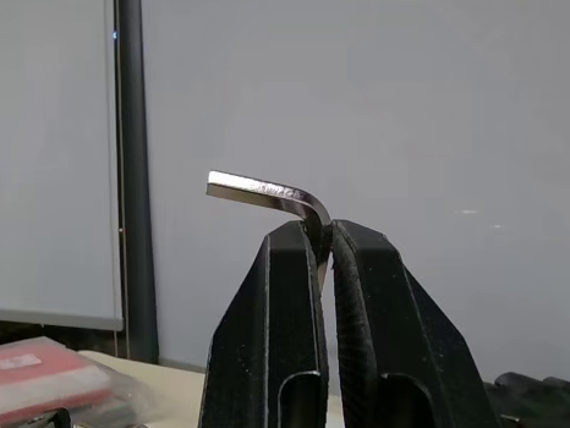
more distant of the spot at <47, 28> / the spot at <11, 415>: The spot at <47, 28>.
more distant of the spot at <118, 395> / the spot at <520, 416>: The spot at <118, 395>.
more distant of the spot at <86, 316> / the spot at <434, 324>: The spot at <86, 316>.
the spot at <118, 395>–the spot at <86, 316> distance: 0.42 meters.
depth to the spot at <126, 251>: 0.89 meters.
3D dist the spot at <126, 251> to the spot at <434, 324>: 0.88 meters.
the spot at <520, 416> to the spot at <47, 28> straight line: 0.90 meters.
